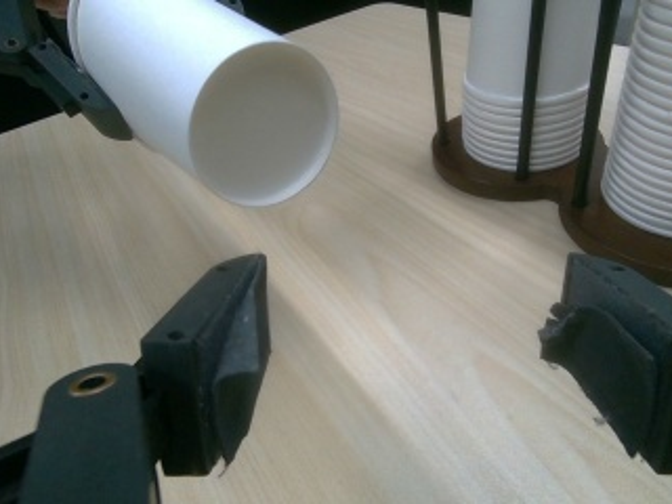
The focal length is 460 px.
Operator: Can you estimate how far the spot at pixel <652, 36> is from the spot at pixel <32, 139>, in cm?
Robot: Around 52.3 cm
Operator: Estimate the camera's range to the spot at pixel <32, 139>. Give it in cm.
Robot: Around 47.5 cm
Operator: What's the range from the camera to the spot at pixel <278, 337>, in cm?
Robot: Around 22.0 cm
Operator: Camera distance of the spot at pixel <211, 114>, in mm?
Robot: Around 134 mm
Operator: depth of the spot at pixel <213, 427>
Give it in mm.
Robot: Around 69 mm
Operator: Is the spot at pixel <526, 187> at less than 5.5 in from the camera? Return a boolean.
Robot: False
